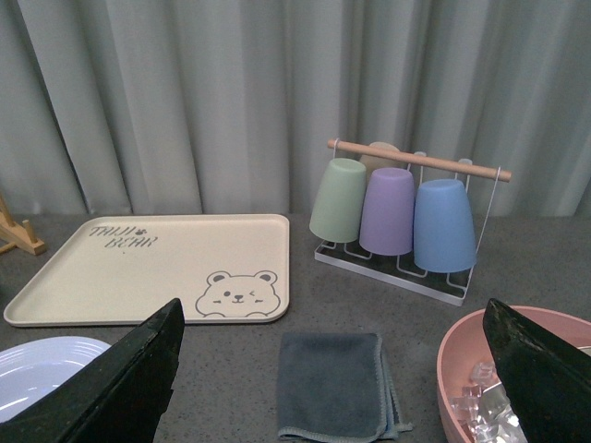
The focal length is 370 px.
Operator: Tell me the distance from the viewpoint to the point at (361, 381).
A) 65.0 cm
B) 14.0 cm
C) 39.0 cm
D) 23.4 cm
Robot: C
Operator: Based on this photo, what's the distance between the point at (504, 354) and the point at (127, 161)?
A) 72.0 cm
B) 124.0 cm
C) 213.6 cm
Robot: A
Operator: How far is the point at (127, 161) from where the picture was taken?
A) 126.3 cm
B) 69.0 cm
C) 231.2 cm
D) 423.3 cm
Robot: B
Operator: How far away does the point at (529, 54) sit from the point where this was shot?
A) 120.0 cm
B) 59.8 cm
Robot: B
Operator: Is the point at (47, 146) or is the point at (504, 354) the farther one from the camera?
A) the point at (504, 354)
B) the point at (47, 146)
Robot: B
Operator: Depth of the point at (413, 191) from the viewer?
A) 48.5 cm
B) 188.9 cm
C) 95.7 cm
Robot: A
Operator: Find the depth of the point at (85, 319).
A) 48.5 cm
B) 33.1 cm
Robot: A
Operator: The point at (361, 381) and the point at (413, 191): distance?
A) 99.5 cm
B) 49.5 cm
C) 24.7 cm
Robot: C
